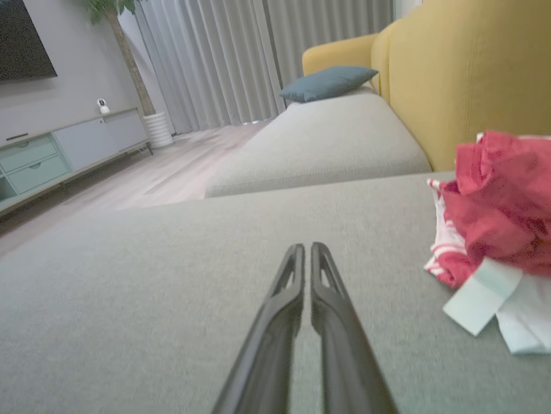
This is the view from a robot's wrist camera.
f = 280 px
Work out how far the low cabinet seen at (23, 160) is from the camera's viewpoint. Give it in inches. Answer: about 80.3 in
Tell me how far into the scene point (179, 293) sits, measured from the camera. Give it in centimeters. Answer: about 27.9 cm
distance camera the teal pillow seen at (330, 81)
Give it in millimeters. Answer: about 1651 mm
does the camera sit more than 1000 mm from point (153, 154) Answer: yes
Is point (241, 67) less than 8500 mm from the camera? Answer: yes
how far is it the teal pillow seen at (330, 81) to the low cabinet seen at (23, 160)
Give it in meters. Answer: about 2.079 m
